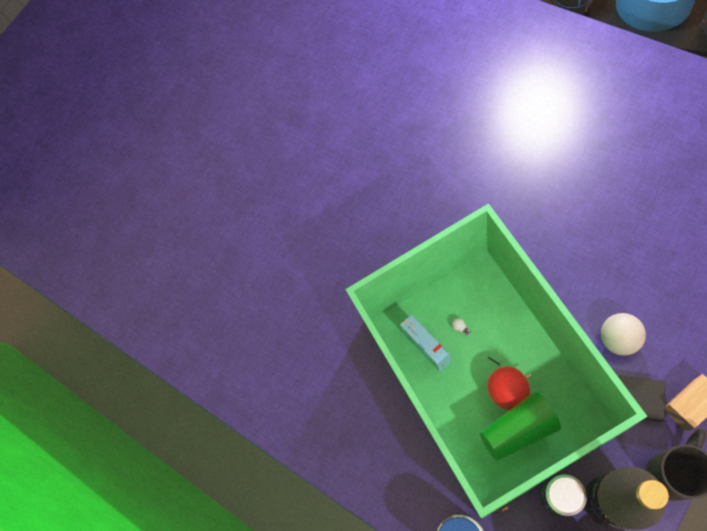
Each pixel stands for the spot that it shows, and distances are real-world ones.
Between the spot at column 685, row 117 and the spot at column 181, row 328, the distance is 100.5 cm.
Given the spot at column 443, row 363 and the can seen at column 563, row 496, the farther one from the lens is the spot at column 443, row 363.
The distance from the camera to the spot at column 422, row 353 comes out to 114.1 cm.
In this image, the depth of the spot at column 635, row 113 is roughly 123.5 cm.
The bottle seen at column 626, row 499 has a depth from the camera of 80.7 cm.
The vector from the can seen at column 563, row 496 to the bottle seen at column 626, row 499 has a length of 11.7 cm.
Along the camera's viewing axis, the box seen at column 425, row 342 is 109.2 cm out.
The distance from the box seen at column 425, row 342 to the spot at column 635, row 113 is 59.1 cm.
